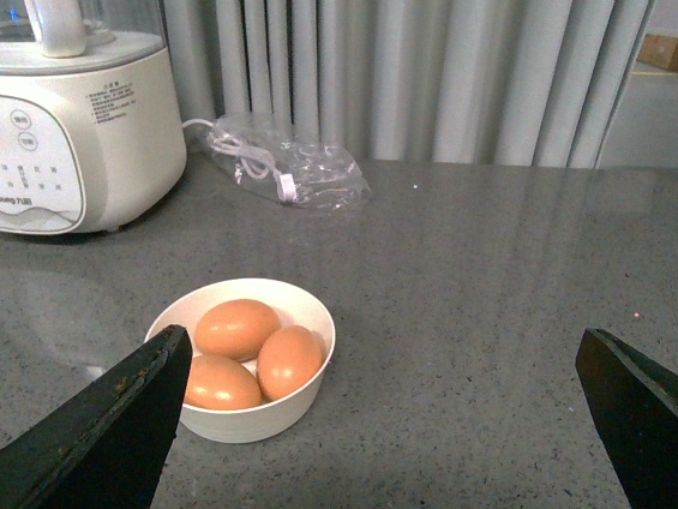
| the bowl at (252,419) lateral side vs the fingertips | Left. |
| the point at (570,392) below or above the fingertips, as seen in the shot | Below. |
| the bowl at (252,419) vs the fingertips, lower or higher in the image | Lower. |
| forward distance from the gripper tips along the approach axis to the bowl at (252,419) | 9.8 centimeters. |
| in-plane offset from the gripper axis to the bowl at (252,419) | 5.4 centimeters to the left, 14.8 centimeters down. |
